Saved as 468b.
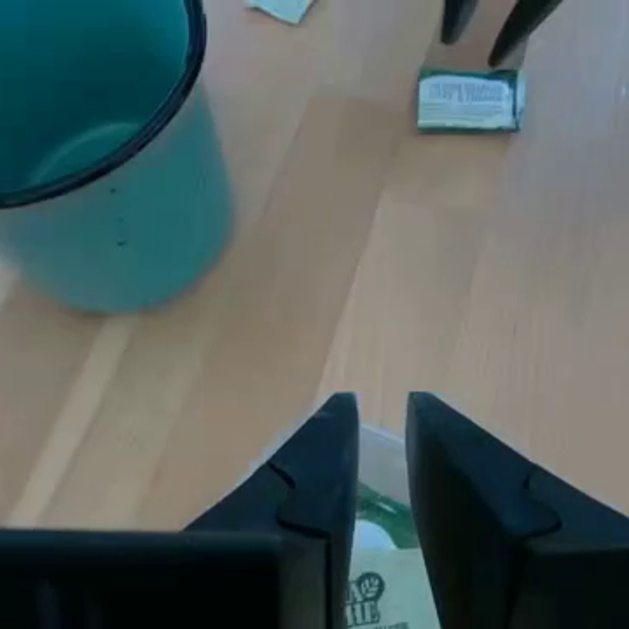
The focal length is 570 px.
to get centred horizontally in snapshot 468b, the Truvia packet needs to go left.
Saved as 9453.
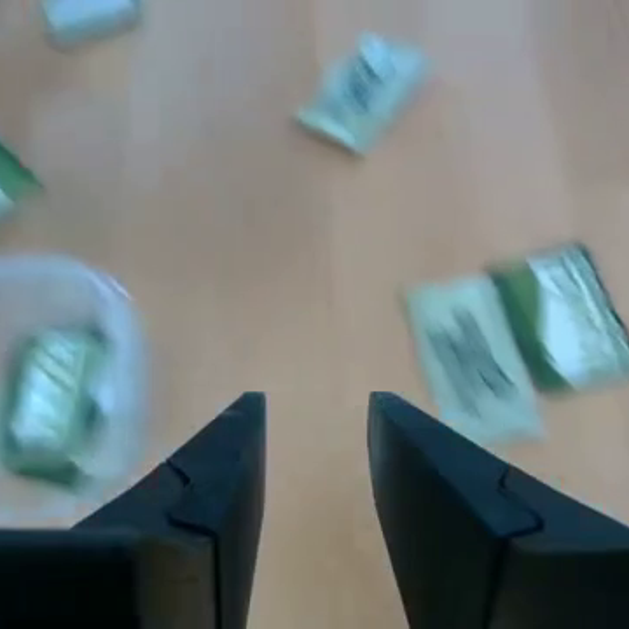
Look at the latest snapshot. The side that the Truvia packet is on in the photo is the right.
